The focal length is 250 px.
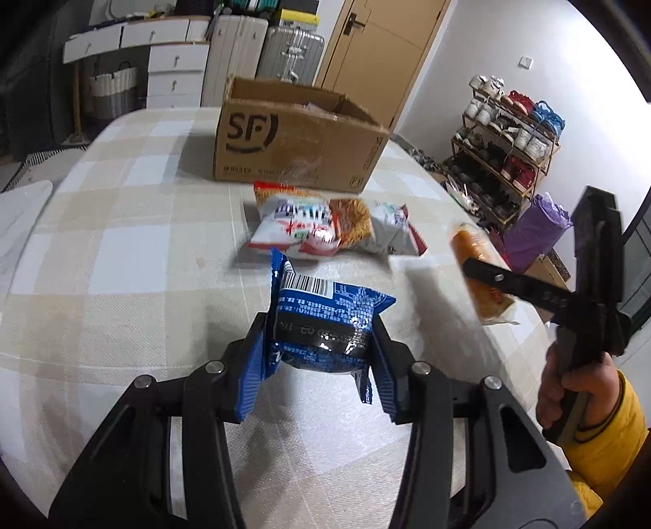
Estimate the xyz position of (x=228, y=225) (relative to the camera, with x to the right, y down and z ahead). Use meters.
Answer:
(-0.099, -0.033, 0.265)

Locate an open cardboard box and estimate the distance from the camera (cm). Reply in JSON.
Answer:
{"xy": [301, 142], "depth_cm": 28.7}

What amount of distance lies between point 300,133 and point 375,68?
2.77 meters

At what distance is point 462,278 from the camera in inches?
13.19

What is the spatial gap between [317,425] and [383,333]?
112 millimetres

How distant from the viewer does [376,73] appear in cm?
221.1

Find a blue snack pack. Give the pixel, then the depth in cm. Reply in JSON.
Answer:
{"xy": [325, 309], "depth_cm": 10.8}

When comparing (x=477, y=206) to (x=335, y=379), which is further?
(x=477, y=206)

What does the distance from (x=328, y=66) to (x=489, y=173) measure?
1.86 m

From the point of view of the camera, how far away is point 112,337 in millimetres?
149

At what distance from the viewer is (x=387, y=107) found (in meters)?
2.60

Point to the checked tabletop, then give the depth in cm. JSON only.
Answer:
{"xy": [121, 252], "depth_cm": 20.4}

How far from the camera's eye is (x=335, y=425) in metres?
0.16

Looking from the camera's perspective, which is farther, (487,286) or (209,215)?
(209,215)

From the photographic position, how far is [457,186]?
4.191 feet

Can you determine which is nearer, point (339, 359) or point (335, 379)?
point (339, 359)

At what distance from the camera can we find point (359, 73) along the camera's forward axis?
7.131ft

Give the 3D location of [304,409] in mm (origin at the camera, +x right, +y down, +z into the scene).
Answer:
(-11, 115, 162)

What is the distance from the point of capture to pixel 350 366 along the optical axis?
0.10 meters

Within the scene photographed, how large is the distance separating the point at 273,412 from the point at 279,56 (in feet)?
5.88
